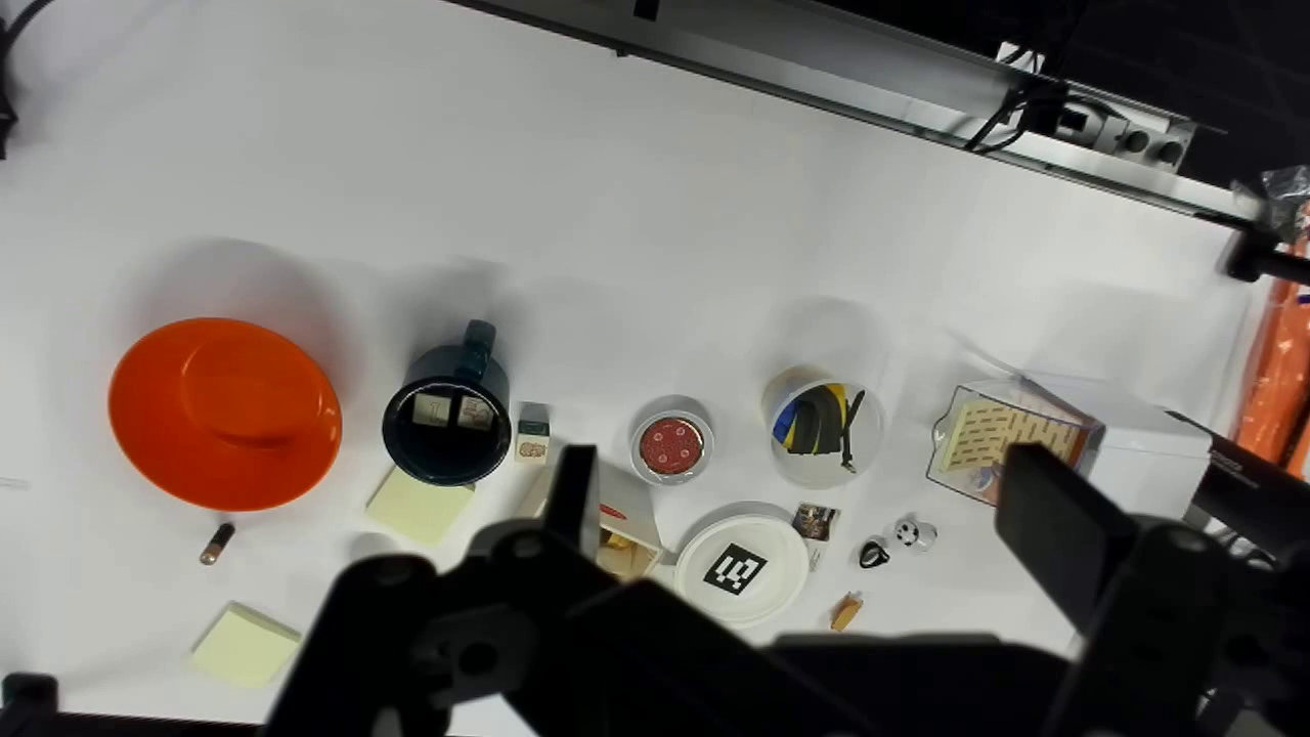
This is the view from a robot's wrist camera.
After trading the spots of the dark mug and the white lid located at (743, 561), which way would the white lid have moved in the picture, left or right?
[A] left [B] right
[A]
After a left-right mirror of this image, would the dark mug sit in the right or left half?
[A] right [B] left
[A]
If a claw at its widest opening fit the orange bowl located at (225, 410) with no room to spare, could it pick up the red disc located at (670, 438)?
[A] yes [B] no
[A]
